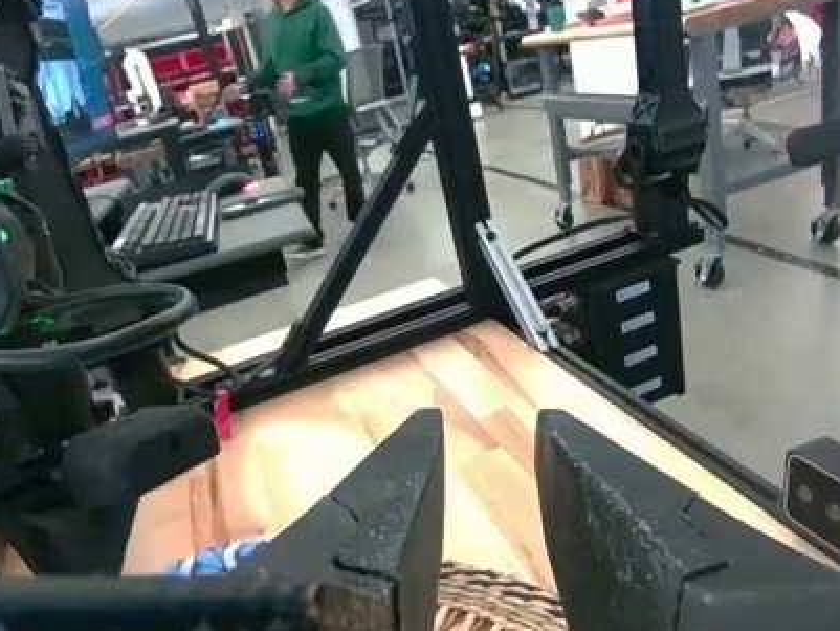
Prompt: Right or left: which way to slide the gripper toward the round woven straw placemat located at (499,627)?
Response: right

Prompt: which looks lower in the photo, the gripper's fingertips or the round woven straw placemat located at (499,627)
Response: the round woven straw placemat located at (499,627)

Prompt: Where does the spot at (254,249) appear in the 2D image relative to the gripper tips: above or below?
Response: above

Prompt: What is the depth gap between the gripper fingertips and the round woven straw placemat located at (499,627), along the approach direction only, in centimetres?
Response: 18.3 cm

